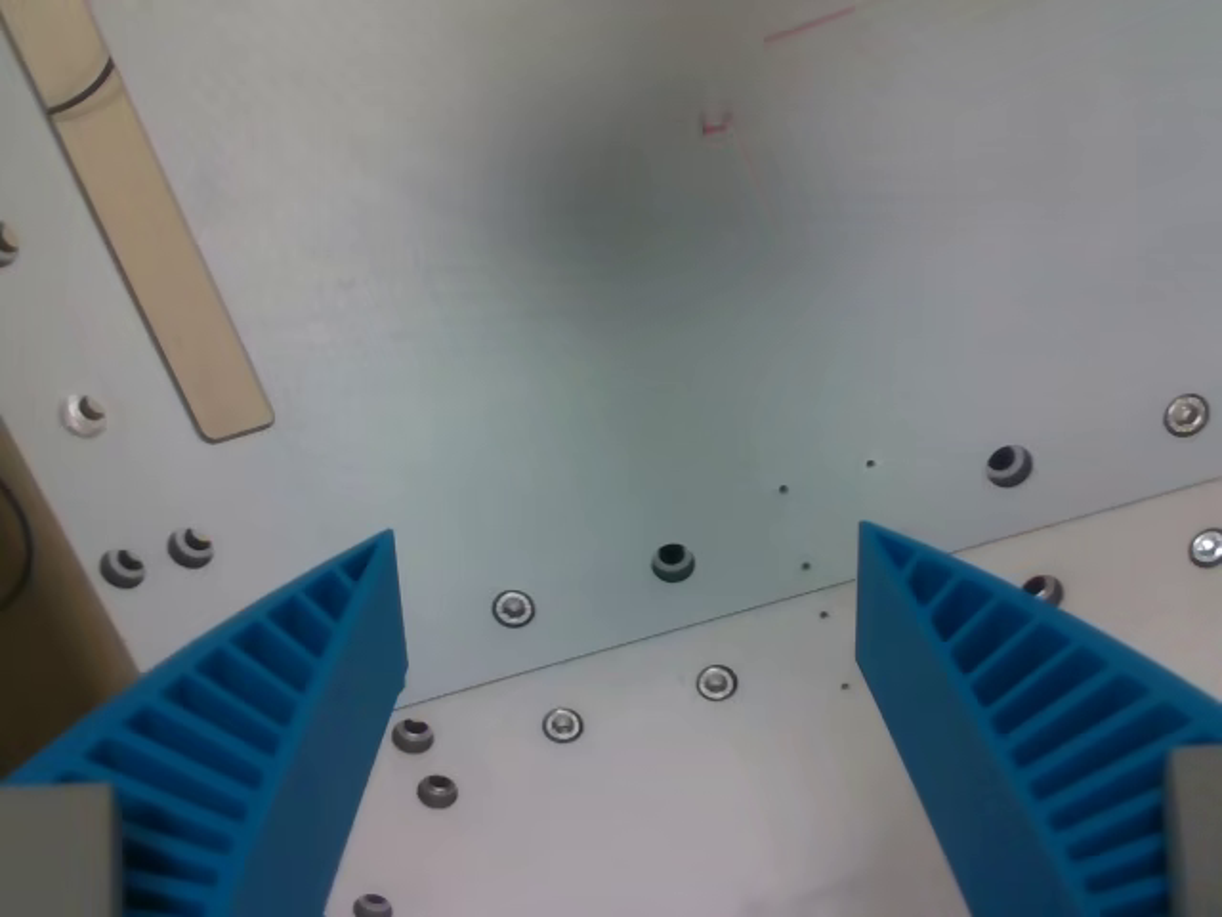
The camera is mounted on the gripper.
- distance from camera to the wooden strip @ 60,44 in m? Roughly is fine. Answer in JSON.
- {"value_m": 0.39}
